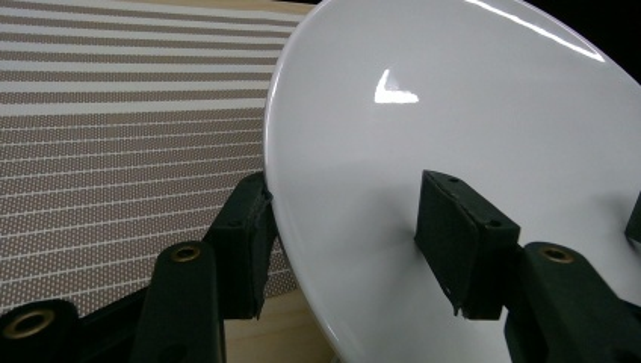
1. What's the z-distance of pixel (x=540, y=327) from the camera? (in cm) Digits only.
6
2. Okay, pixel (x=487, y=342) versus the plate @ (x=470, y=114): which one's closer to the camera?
pixel (x=487, y=342)
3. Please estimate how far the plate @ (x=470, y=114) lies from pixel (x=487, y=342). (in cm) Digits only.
10
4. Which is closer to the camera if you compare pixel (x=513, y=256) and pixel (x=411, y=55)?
pixel (x=513, y=256)
